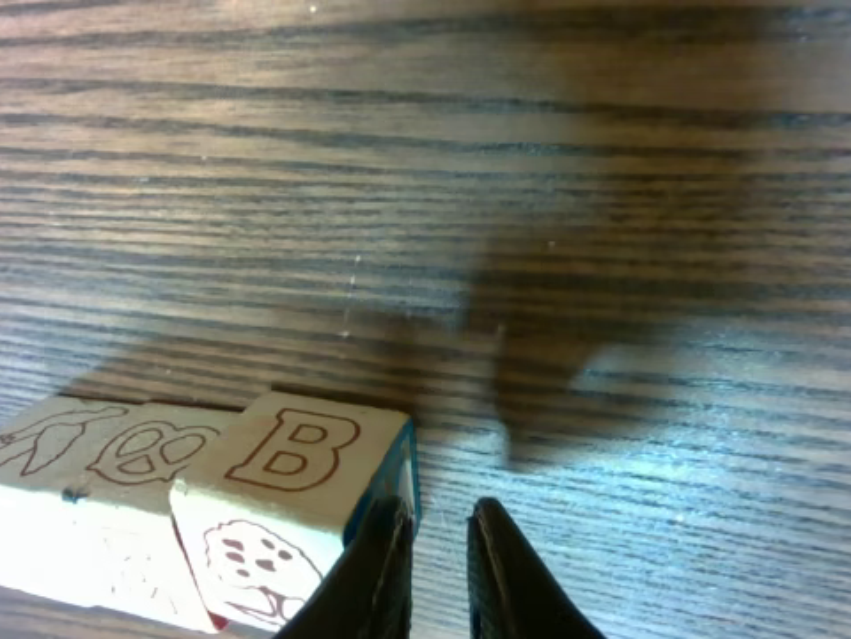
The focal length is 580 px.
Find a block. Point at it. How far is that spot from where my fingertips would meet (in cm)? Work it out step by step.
Where the fingertips would meet: pixel (435, 528), depth ≈ 9.5 cm
Block: pixel (273, 496), depth ≈ 8.8 cm
Forward = object depth − fingertip depth = 8.8 − 9.5 = -0.7 cm
Right of the fingertips ≈ -2.5 cm
Down from the fingertips ≈ -0.7 cm
Straight-line distance = √(forward² + right² + down²) = √((-0.7)² + (-2.5)² + (-0.7)²) = 2.7 cm
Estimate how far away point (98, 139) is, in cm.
10.0
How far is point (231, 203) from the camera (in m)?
0.10
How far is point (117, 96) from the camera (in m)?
0.10
